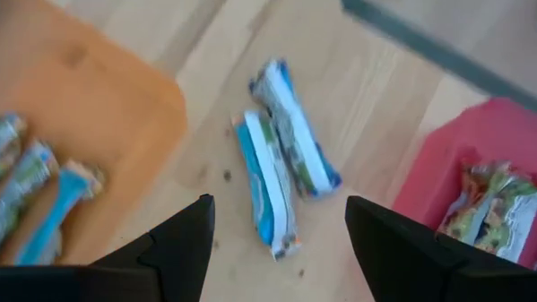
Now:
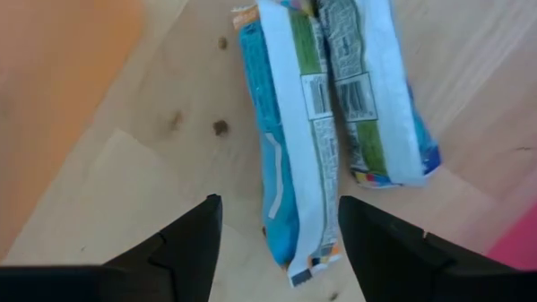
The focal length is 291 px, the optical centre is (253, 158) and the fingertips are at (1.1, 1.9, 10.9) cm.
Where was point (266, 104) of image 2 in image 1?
[252, 159]
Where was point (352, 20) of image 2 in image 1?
[286, 118]
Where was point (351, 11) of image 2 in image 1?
[285, 115]
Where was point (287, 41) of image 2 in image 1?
[258, 129]
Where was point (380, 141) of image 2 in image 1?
[308, 171]
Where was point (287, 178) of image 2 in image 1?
[266, 195]
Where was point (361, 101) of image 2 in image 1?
[296, 154]
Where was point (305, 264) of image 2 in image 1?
[280, 243]
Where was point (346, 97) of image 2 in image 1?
[289, 153]
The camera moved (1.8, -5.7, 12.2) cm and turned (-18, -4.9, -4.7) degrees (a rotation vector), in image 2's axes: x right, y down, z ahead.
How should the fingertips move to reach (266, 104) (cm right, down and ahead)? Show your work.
Match in image 1: (252, 159)
Lens distortion: small
With the camera's turn undone = (252, 159) rotated by (18, 4.9, 4.7) degrees = (282, 65)
Shift in y = 65 − 104 = -39 px
Pixels from centre = 65 − 158 = -93 px
Depth = (focal length × move down − pixels from centre × move ahead) ÷ shift = (291 × (-5.7) − (-93) × 12.2) ÷ (-39) = (-1658.7 − (-1134.6)) ÷ (-39) = -524.1 ÷ (-39) = 13.4 cm
Right of the camera = (x − centre x) × depth ÷ focal length = (266 − 253) × 13.4 ÷ 291 = 0.6 cm
Down from the camera = (y − centre y) × depth ÷ focal length = (104 − 158) × 13.4 ÷ 291 = -2.5 cm
From the fingertips = (right, down, depth) − fingertips = (0.6, -2.5, 13.4) − (1.1, 1.9, 10.9) = (-0.5, -4.4, 2.5) cm
Between the fingers? no
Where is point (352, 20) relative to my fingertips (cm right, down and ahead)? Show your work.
Match in image 1: (286, 118)
Lens distortion: small
With the camera's turn undone = (286, 118) rotated by (18, 4.9, 4.7) degrees = (324, 20)
Shift in x = 324 − 352 = -28 px
Pixels from centre = 324 − 253 = 71 px
Depth = (focal length × move right − pixels from centre × move ahead) ÷ shift = (291 × 1.8 − 71 × 12.2) ÷ (-28) = (523.8 − 866.2) ÷ (-28) = -342.4 ÷ (-28) = 12.2 cm
Right of the camera = (x − centre x) × depth ÷ focal length = (352 − 253) × 12.2 ÷ 291 = 4.2 cm
Down from the camera = (y − centre y) × depth ÷ focal length = (20 − 158) × 12.2 ÷ 291 = -5.8 cm
From the fingertips = (right, down, depth) − fingertips = (4.2, -5.8, 12.2) − (1.1, 1.9, 10.9) = (3.1, -7.7, 1.3) cm
Between the fingers? no
